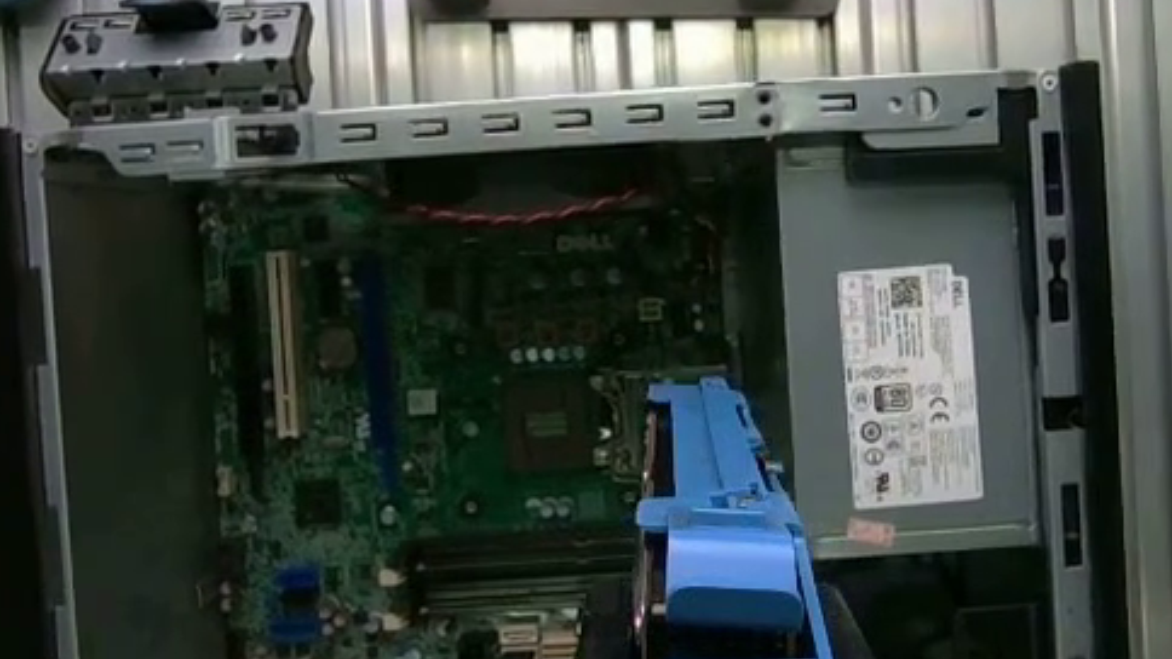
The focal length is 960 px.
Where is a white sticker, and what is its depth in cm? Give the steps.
Position in the image: (909, 359)
Opposite edges: (901, 270), (919, 504)
Apparent size = √((919 - 901)² + (504 - 270)²) = 235 px
True size ≈ 7.7 cm
Depth = focal length · true size / apparent size = 960 · 7.7 / 235 = 31.5 cm
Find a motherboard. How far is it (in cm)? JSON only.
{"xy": [434, 371], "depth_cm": 45.1}
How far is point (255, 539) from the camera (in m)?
0.450
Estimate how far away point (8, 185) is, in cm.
29.3
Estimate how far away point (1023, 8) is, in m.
0.470
